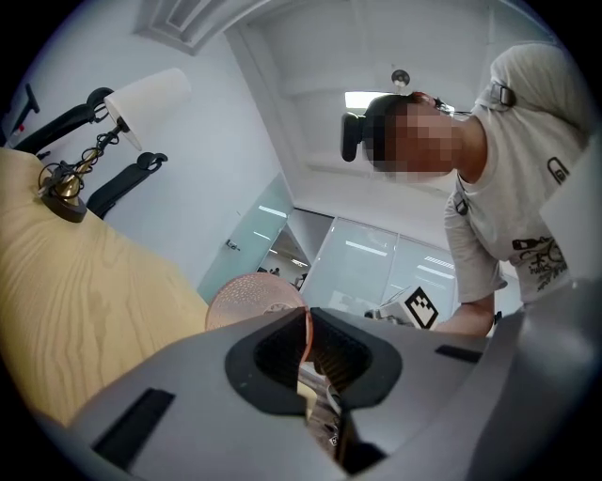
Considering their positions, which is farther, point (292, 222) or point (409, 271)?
point (292, 222)

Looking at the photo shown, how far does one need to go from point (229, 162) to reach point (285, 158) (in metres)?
1.28

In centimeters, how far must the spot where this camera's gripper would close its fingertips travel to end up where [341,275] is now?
197.8

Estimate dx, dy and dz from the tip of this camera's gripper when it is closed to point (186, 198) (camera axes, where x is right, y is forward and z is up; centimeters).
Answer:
(-111.6, 100.8, 45.4)

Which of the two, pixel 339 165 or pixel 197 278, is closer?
pixel 197 278

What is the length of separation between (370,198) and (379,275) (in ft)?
4.69

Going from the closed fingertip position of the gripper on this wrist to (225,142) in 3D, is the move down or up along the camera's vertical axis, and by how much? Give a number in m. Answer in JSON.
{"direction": "up", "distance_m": 1.113}

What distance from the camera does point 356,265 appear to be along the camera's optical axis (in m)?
1.97

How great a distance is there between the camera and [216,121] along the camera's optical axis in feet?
3.49

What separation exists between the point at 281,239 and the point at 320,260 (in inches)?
79.52

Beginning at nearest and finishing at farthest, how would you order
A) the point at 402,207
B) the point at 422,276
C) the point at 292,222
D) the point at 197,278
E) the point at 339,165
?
the point at 197,278 < the point at 422,276 < the point at 402,207 < the point at 339,165 < the point at 292,222

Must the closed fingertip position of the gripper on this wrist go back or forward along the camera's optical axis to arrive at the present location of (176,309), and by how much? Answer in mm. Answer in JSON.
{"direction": "forward", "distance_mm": 87}

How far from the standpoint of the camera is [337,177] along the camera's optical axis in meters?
2.82

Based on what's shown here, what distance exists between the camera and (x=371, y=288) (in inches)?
69.93

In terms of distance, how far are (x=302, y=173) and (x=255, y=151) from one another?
59.99 inches

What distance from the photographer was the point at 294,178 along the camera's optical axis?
2.80m

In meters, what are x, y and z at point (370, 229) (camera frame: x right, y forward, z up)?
(1.106, 2.183, 0.172)

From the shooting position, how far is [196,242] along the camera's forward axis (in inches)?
52.16

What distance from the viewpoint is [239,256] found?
191.6 cm

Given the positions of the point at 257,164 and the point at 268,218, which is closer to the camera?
the point at 257,164

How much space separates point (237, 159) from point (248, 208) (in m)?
0.65

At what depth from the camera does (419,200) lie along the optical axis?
7.147 feet

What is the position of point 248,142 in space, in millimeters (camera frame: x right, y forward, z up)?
(-660, 1495, 1215)

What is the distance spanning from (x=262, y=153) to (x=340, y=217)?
5.218 ft

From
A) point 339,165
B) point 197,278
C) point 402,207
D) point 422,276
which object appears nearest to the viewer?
point 197,278

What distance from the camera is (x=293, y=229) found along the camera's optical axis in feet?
11.10

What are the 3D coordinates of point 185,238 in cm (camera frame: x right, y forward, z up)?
(-118.3, 121.1, 2.1)
